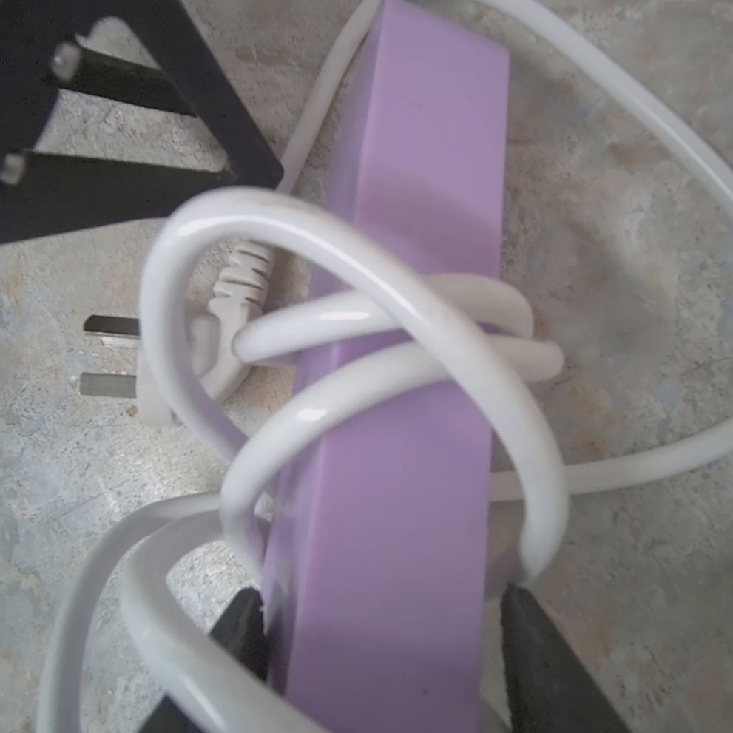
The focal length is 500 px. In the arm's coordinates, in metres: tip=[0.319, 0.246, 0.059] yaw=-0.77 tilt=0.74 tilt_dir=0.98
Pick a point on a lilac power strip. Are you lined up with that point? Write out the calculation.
Lilac power strip: pixel (375, 561)
Where the gripper would land, going straight down: (385, 612)
Gap right in the picture ≈ 0.002 m
Gap up in the picture ≈ 0.012 m
Picture right, in the arm's axes = (cos(yaw), sin(yaw)) = (cos(-0.77), sin(-0.77)) = (0.718, -0.696)
Picture up, in the arm's axes = (-sin(yaw), cos(yaw)) = (0.696, 0.718)
Move = gap right * picture right + gap up * picture up = 0.002 * (0.718, -0.696) + 0.012 * (0.696, 0.718) = (0.010, 0.007) m
New position = tip + move = (0.319, 0.246) + (0.010, 0.007) = (0.329, 0.253) m
Length of the move = sqrt(0.010^2 + 0.007^2) = 0.012 m
Lined up (within 0.02 m)? 0.012 < 0.02, so yes
